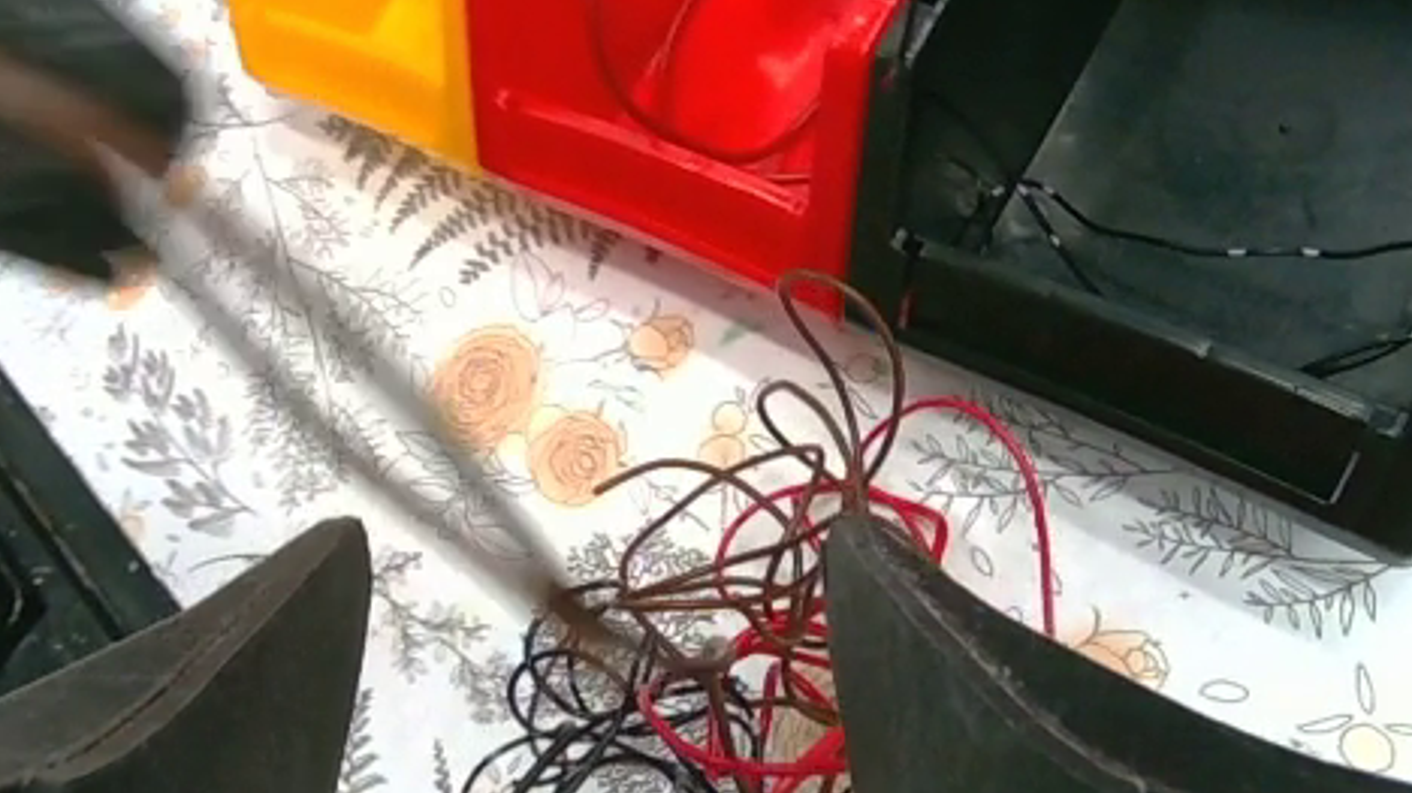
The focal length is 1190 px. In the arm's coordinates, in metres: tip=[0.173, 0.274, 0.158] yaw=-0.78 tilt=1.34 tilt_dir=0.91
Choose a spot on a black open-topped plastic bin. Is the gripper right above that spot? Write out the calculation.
Black open-topped plastic bin: at (1190, 49)
Going straight down, the gripper lands at: (884, 724)
Offset right in the image ≈ 0.092 m
Offset up in the image ≈ 0.152 m
Image right, in the arm's axes = (cos(yaw), sin(yaw)) = (cos(-0.78), sin(-0.78)) = (0.711, -0.703)
Image up, in the arm's axes = (-sin(yaw), cos(yaw)) = (0.703, 0.711)
Move = offset right · image right + offset up · image up = 0.092 · (0.711, -0.703) + 0.152 · (0.703, 0.711) = (0.172, 0.043) m
New position = tip + move = (0.173, 0.274) + (0.172, 0.043) = (0.345, 0.317) m
Distance to move = √(0.172² + 0.043²) = 0.177 m
Lined up (within 0.02 m)? 0.177 ≥ 0.02, so no
